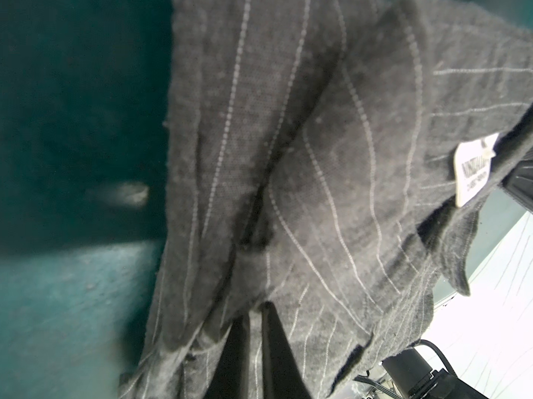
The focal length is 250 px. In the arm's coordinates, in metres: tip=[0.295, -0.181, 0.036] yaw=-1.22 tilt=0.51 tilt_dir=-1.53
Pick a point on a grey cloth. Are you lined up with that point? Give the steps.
Grey cloth: pixel (330, 89)
Where the gripper would land: (223, 262)
Error right in the picture ~ 0.023 m
Error up in the picture ~ 0.078 m
Picture right, in the arm's axes = (cos(yaw), sin(yaw)) = (cos(-1.22), sin(-1.22)) = (0.344, -0.939)
Picture up, in the arm's axes = (-sin(yaw), cos(yaw)) = (0.939, 0.344)
Move = error right * picture right + error up * picture up = 0.023 * (0.344, -0.939) + 0.078 * (0.939, 0.344) = (0.081, 0.005) m
New position = tip + move = (0.295, -0.181) + (0.081, 0.005) = (0.376, -0.176) m
Length of the move = sqrt(0.081**2 + 0.005**2) = 0.081 m
Lined up (within 0.02 m)? 0.081 >= 0.02, so no
